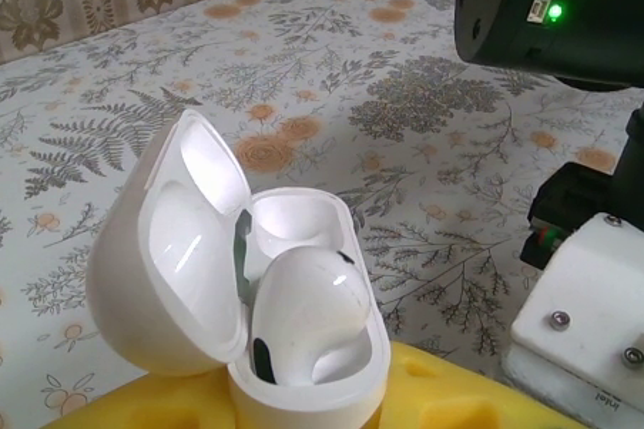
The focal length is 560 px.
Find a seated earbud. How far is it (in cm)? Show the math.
Location: (314, 298)
Endpoints: (253, 307), (362, 328)
Apparent span = sqrt((362 - 253)^2 + (328 - 307)^2) = 111 px
Physical span ≈ 1.4 cm
Distance = focal length * physical span / apparent span = 560 * 1.4 / 111 = 7.1 cm
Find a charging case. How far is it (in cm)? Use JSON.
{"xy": [165, 304], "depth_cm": 5.7}
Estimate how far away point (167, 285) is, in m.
0.058
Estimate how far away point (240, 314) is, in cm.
7.2
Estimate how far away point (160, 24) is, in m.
0.585
